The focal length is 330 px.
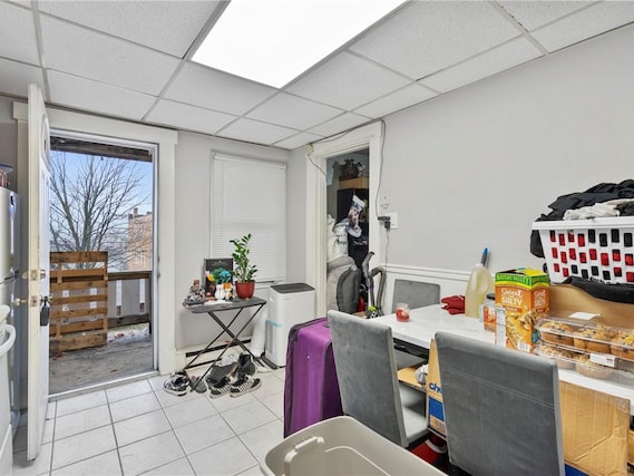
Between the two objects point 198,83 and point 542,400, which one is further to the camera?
point 198,83

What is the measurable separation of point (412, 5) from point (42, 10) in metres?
1.69

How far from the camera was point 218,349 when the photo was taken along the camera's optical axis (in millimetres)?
3588

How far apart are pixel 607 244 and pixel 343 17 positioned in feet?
4.82

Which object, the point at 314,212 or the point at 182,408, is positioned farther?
the point at 314,212

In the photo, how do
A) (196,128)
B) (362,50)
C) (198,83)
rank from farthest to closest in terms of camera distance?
(196,128)
(198,83)
(362,50)

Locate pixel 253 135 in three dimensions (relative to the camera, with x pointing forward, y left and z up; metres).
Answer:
(3.44, 0.66, 1.07)

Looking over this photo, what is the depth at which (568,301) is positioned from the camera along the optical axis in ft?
4.30

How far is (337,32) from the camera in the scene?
1670 millimetres

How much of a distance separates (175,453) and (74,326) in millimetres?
2730

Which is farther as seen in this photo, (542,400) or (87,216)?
(87,216)

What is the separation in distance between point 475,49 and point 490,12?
312 mm

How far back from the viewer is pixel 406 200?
268 centimetres

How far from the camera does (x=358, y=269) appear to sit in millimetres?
3698

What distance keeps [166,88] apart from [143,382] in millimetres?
2561

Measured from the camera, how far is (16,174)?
8.25ft

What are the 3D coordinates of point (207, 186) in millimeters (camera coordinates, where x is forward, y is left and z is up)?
(3521, 1163, 548)

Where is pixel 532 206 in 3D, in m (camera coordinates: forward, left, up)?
(1.94, -1.28, 0.19)

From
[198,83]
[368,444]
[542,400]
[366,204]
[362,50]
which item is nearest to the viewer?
[542,400]

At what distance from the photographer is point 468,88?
2250 mm

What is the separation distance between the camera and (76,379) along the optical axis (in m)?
3.17

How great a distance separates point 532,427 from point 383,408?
0.53 meters

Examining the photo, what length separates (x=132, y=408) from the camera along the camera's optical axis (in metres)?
2.61
